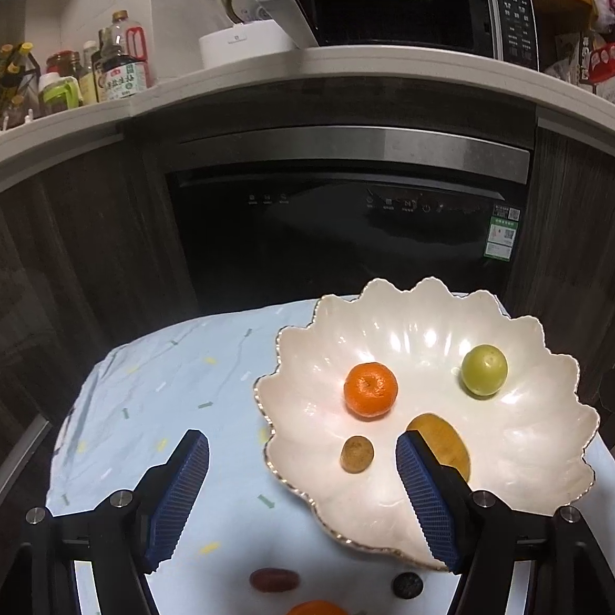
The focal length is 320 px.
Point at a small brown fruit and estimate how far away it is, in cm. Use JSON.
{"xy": [357, 454], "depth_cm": 23.1}
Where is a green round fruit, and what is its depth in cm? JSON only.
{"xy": [483, 370], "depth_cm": 26.1}
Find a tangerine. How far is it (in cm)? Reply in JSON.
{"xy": [370, 389], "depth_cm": 26.1}
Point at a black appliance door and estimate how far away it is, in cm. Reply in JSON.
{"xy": [348, 241], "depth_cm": 48.3}
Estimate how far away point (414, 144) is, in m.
0.344
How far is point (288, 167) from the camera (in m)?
0.425
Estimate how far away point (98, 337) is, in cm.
47.6
